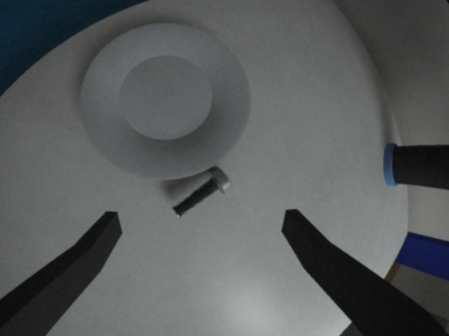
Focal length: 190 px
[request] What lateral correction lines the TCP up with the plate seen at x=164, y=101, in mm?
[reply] Left: 31 millimetres.
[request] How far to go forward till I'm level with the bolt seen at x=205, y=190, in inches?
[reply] Around 2.4 inches.
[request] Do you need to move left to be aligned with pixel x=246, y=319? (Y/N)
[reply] N.
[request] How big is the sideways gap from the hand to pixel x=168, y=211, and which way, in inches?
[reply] Left: 1.1 inches.
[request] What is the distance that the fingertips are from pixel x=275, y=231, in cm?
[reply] Around 12.8 centimetres.
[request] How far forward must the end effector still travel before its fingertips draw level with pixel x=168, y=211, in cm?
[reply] Around 6.3 centimetres.
